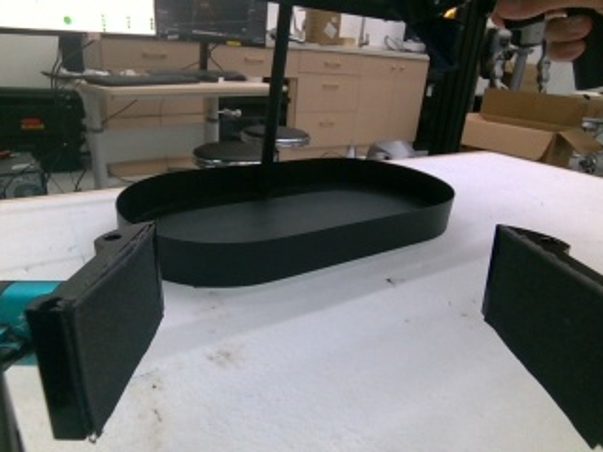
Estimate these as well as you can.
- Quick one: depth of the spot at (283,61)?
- ~35.5 cm
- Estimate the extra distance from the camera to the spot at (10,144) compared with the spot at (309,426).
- ~219.9 cm
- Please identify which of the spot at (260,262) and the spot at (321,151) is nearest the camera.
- the spot at (260,262)
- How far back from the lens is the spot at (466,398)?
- ~18.5 cm
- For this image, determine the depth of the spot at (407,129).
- ~313.1 cm
